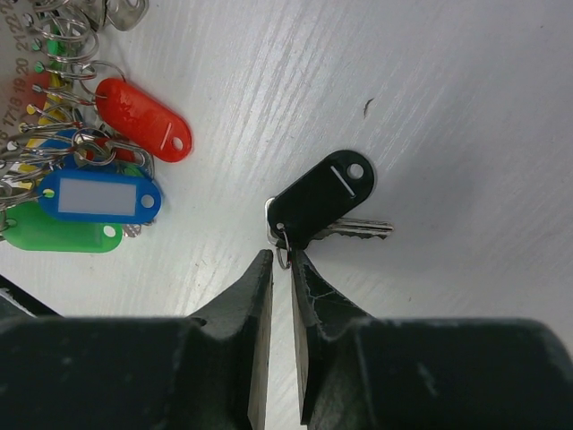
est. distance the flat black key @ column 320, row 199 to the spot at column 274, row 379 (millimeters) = 111
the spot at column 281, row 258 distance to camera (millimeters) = 157
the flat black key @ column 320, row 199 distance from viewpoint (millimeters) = 138
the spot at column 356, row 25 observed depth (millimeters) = 114
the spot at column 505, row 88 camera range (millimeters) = 107
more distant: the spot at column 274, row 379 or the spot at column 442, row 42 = spot at column 274, row 379
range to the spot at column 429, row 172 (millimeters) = 123
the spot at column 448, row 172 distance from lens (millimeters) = 121
